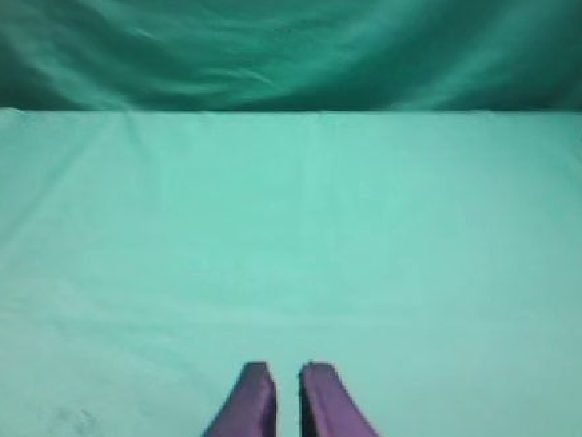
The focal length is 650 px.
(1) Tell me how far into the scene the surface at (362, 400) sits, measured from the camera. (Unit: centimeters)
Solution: About 35.9 centimeters.
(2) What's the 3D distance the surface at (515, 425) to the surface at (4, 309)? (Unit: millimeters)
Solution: About 329 millimeters.
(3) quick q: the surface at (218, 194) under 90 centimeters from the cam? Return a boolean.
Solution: True
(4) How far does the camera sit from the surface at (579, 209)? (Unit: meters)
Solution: About 0.527 meters.
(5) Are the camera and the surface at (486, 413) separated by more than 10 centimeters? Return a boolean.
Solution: True
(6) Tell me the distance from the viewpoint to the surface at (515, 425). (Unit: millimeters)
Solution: About 341 millimeters.
